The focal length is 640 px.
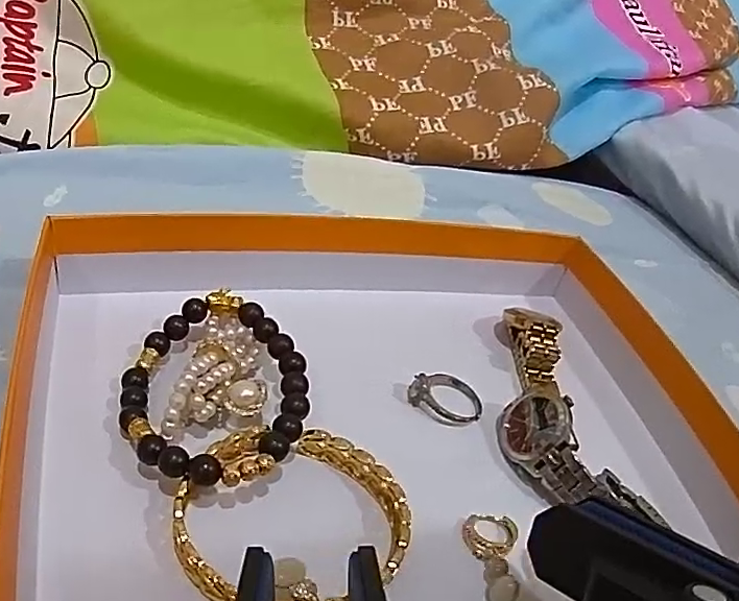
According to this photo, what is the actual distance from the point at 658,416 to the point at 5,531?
20.7 centimetres

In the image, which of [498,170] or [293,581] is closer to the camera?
[293,581]

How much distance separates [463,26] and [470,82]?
2.43 inches

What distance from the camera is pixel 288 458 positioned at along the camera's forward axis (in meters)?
0.171

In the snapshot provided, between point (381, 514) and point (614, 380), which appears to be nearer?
point (381, 514)

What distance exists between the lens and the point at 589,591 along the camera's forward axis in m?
0.117

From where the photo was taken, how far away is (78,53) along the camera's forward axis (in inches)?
12.85

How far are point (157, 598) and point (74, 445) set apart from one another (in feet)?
0.167

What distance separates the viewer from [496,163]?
1.271 feet

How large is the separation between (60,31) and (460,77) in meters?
0.243

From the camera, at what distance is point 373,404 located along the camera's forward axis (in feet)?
0.641

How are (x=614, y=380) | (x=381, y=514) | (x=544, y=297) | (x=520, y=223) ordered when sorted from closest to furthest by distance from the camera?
(x=381, y=514) → (x=614, y=380) → (x=544, y=297) → (x=520, y=223)

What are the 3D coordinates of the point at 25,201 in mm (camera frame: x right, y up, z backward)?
(-144, 46, -243)

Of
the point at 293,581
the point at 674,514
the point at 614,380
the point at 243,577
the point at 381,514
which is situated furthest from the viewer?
the point at 614,380

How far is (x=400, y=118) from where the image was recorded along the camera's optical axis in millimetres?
371

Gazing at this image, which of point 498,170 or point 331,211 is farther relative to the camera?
point 498,170

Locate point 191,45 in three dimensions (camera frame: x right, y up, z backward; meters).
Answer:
(-0.099, 0.152, -0.345)

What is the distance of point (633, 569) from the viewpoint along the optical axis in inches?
4.45

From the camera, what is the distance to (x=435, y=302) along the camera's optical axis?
0.247 m

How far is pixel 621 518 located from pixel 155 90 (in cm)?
32.9

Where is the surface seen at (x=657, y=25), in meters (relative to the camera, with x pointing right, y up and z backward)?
(0.276, 0.270, -0.532)

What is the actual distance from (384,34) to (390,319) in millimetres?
253

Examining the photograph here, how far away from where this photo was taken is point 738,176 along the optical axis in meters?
0.402
